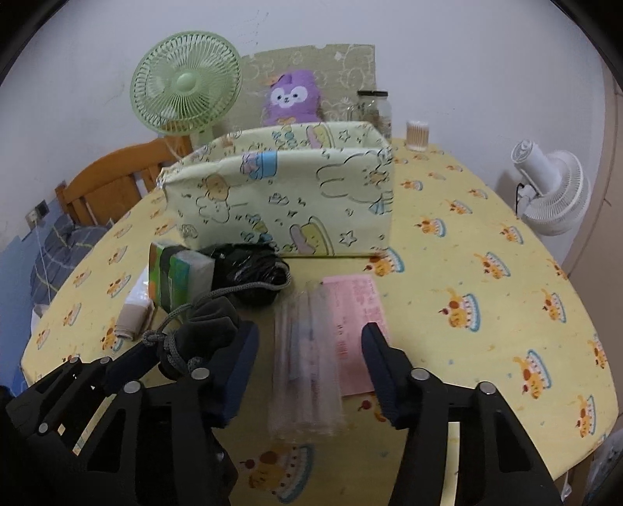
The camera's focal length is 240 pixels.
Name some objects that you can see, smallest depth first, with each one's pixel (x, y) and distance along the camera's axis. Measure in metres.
1. clear plastic packet: [306, 403]; 0.118 m
2. pink paper slip: [354, 300]; 0.168 m
3. cartoon fabric storage basket: [321, 189]; 0.170 m
4. glass jar: [373, 107]; 0.432 m
5. cotton swab container: [417, 134]; 0.456 m
6. purple plush toy: [295, 97]; 0.458 m

